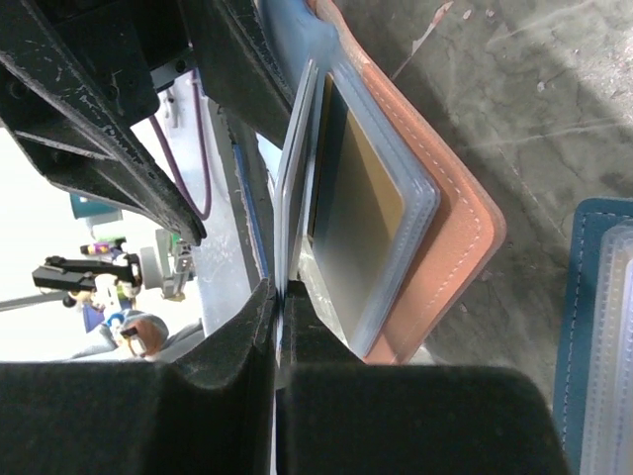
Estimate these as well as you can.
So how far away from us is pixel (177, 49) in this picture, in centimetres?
It's roughly 19 centimetres from the lens.

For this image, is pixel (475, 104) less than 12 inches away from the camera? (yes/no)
Yes.

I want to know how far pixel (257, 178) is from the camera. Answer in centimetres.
Depth: 35 centimetres.

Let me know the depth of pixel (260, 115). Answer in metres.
That's 0.17 metres.

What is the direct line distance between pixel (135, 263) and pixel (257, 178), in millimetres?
They're about 814 millimetres apart.

